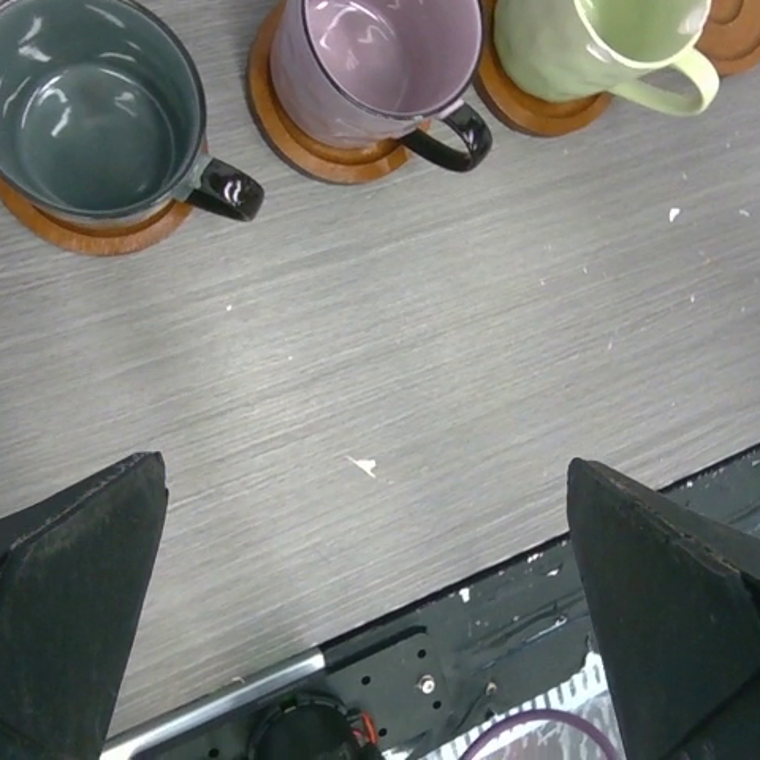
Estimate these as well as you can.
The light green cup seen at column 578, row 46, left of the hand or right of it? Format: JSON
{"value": "right"}

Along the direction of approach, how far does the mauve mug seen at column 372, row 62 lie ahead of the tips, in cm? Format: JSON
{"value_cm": 30.7}

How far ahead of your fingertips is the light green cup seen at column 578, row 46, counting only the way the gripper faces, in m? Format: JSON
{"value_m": 0.272}

